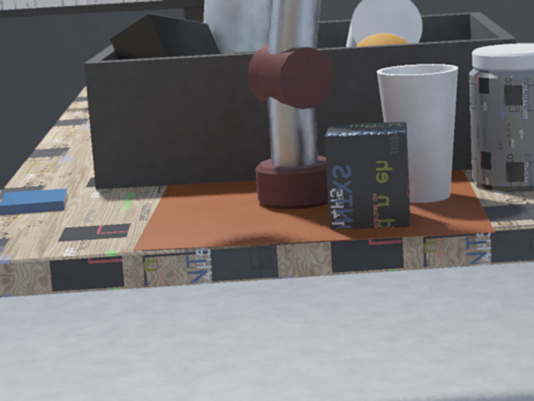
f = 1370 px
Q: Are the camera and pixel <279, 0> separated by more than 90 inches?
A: no
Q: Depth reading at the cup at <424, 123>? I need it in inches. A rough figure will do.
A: 45 inches
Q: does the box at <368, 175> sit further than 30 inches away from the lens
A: yes
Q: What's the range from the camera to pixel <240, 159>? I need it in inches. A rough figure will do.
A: 51 inches
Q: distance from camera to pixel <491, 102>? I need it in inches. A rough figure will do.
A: 46 inches
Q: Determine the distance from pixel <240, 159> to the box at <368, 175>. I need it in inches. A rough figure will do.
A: 10 inches
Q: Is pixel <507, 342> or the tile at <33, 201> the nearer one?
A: the tile at <33, 201>
